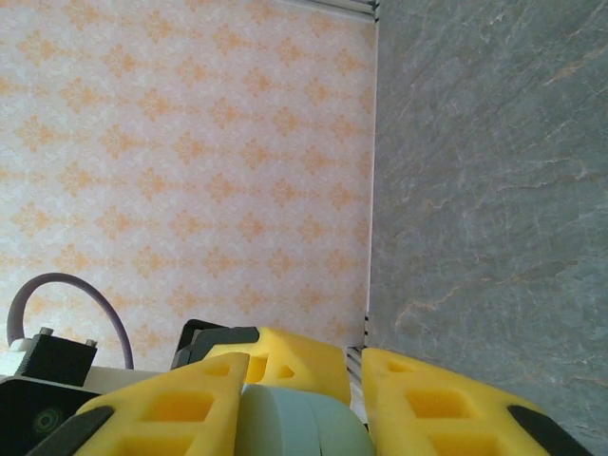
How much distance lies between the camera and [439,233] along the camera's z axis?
1.709 feet

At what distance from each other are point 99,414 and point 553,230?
15.87 inches

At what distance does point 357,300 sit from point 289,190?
27.9cm

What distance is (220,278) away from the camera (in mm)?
714

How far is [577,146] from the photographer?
1.105 feet

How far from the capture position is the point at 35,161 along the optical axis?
618 mm

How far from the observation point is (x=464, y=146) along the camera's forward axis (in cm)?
47.8

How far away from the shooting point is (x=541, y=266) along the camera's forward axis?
36.8cm

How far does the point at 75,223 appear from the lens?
636 millimetres

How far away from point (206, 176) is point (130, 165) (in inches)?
5.24

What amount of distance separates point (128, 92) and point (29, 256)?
0.326 m

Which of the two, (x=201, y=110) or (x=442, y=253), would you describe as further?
(x=201, y=110)

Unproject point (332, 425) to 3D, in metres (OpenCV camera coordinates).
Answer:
(0.005, 0.039, 0.072)

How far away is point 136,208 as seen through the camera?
666mm

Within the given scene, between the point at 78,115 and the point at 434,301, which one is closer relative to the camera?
the point at 434,301

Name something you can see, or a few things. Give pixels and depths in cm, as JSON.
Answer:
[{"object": "case", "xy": [294, 422], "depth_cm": 6.9}]

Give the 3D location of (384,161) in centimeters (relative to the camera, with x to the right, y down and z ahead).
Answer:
(13.9, -11.4, 67.6)

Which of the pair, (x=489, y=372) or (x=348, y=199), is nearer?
(x=489, y=372)
